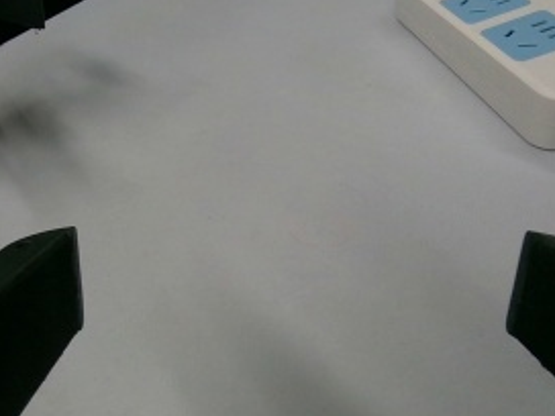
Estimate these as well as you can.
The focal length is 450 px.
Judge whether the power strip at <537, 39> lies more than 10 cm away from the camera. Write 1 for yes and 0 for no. 1
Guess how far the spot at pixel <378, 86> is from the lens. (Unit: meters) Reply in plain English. The spot at pixel <378, 86> appears at a camera distance of 0.267 m.
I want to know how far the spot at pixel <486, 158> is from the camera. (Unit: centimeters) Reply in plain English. The spot at pixel <486, 158> is at a depth of 21.2 cm.
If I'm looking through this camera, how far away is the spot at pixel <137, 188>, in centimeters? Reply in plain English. From the lens, the spot at pixel <137, 188> is about 25.9 cm away.
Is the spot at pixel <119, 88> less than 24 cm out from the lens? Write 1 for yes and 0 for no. 0
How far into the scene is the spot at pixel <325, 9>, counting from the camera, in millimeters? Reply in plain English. Seen from the camera, the spot at pixel <325, 9> lies at a depth of 347 mm.
